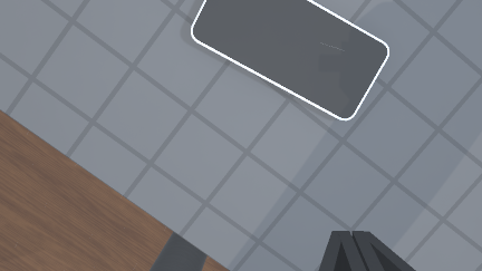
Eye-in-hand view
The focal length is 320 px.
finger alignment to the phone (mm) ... left 14, up 67
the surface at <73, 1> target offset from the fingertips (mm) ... left 182, up 96, forward 176
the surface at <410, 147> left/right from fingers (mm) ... right 89
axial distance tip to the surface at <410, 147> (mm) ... 175
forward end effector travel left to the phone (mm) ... 169
